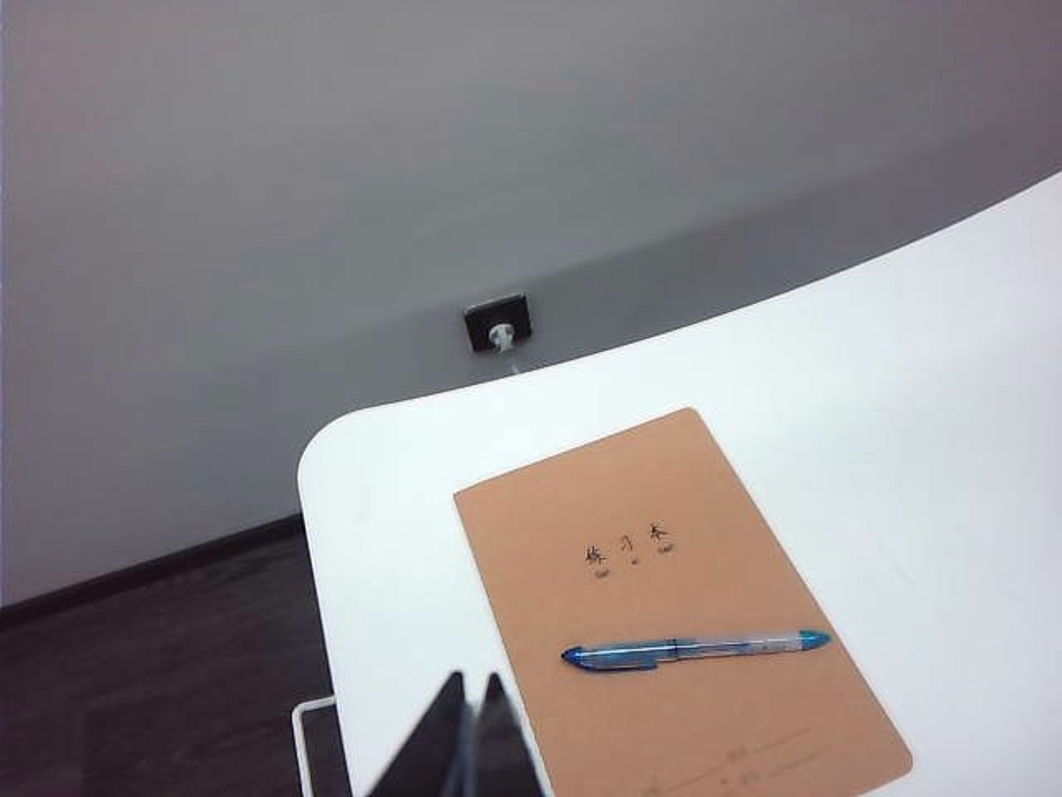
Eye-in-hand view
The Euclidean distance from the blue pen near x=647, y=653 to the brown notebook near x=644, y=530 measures 8 centimeters.
